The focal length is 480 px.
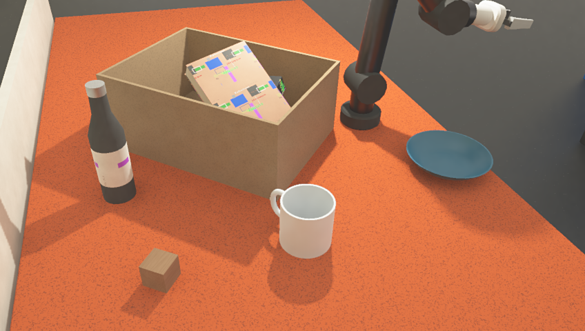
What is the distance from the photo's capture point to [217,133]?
0.88 metres

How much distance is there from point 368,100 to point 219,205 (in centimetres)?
42.5

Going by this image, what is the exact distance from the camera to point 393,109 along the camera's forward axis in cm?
121.5

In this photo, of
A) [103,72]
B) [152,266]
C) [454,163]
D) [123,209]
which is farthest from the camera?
[454,163]

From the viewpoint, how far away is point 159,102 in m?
0.90

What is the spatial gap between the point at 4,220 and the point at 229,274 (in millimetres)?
367

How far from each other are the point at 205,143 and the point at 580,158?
6.867 feet

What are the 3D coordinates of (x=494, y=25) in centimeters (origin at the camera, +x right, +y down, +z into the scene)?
(44.6, -30.9, 105.8)

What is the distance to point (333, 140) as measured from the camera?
1.09 metres

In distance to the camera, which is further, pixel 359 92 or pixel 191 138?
pixel 359 92

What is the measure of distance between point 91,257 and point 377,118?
26.81 inches

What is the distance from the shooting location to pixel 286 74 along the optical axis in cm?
110.0

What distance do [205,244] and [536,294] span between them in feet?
1.77

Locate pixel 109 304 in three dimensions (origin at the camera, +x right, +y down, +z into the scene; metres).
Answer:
(-0.271, 0.206, 0.709)

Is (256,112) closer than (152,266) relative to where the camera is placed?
No

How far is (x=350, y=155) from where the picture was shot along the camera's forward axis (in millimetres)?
1043

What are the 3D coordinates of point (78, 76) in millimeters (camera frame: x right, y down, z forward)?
(-582, -241, 1300)

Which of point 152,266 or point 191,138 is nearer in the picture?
point 152,266

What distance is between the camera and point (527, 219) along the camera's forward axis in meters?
0.89

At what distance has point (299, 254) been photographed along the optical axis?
2.599 feet

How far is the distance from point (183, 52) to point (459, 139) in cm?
68.2

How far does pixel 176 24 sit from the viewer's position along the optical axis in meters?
1.64

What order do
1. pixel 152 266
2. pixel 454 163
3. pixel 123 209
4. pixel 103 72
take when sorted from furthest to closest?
pixel 454 163, pixel 103 72, pixel 123 209, pixel 152 266
